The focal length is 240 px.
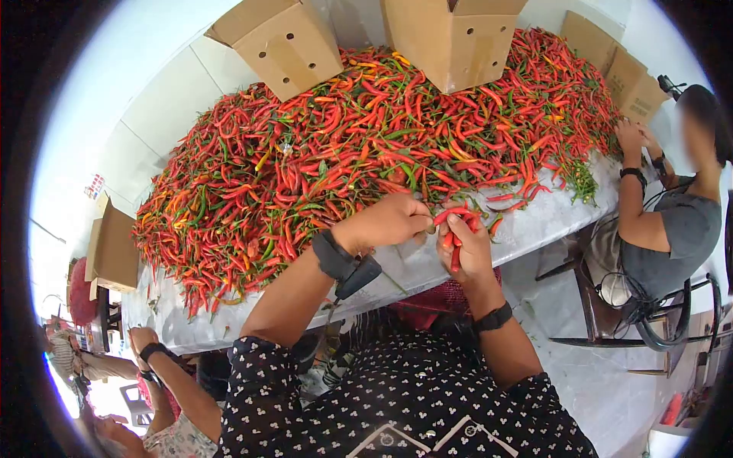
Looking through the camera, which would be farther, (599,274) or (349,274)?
(599,274)

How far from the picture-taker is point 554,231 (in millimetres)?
361

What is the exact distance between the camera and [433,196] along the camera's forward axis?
0.40 meters

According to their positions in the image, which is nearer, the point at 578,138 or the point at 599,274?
the point at 578,138

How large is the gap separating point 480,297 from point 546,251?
3.472 ft

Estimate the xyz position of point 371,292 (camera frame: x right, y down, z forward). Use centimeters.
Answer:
(-2.5, 7.8, 36.1)

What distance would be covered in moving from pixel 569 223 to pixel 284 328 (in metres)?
0.52

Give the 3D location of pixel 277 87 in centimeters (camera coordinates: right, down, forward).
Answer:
(-21.6, -30.6, 35.0)

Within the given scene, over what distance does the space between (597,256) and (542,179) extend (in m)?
0.47

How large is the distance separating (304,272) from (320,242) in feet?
0.14

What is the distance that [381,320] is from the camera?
0.53 meters

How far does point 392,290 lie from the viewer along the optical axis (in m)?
0.36

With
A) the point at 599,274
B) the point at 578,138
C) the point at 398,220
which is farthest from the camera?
the point at 599,274

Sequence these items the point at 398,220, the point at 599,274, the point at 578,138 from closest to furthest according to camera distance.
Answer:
the point at 398,220 < the point at 578,138 < the point at 599,274

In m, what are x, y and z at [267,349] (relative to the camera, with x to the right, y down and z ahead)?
(-0.140, 0.125, 0.228)

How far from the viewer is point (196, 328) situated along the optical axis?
1.198ft

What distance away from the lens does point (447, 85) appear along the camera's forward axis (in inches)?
13.65

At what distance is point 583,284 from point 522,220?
22.51 inches

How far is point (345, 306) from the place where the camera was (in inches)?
13.98

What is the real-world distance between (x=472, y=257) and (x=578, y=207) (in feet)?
1.02

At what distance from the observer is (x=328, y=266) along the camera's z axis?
26.8cm

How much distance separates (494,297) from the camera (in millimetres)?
310
